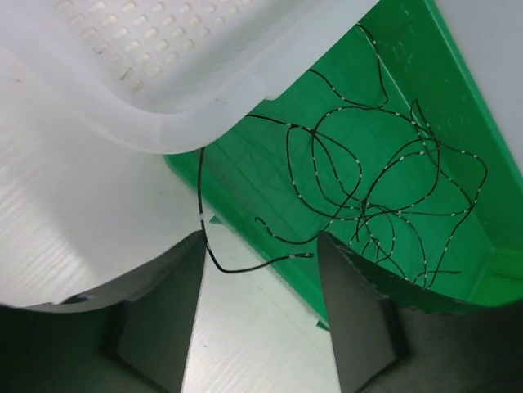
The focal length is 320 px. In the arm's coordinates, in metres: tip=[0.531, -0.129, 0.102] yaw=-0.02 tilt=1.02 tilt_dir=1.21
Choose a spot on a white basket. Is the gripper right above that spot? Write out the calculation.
White basket: at (164, 74)
Going straight down, the gripper lands at: (192, 233)
Error right in the picture ≈ -0.022 m
Error up in the picture ≈ 0.108 m
Picture right, in the arm's axes = (cos(yaw), sin(yaw)) = (cos(-0.02), sin(-0.02)) = (1.000, -0.020)
Picture up, in the arm's axes = (-sin(yaw), cos(yaw)) = (0.020, 1.000)
Move = error right × picture right + error up × picture up = -0.022 × (1.000, -0.020) + 0.108 × (0.020, 1.000) = (-0.020, 0.108) m
Goal = tip + move = (0.531, -0.129) + (-0.020, 0.108) = (0.511, -0.021) m
Length of the move = √((-0.020)² + 0.108²) = 0.110 m
Lined up (within 0.02 m)? 0.110 ≥ 0.02, so no
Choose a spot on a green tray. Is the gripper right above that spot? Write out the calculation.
Green tray: at (248, 186)
Going straight down, the gripper lands at: (192, 233)
Error right in the picture ≈ 0.041 m
Error up in the picture ≈ 0.035 m
Picture right, in the arm's axes = (cos(yaw), sin(yaw)) = (cos(-0.02), sin(-0.02)) = (1.000, -0.020)
Picture up, in the arm's axes = (-sin(yaw), cos(yaw)) = (0.020, 1.000)
Move = error right × picture right + error up × picture up = 0.041 × (1.000, -0.020) + 0.035 × (0.020, 1.000) = (0.042, 0.034) m
Goal = tip + move = (0.531, -0.129) + (0.042, 0.034) = (0.573, -0.095) m
Length of the move = √(0.042² + 0.034²) = 0.054 m
Lined up (within 0.02 m)? 0.054 ≥ 0.02, so no
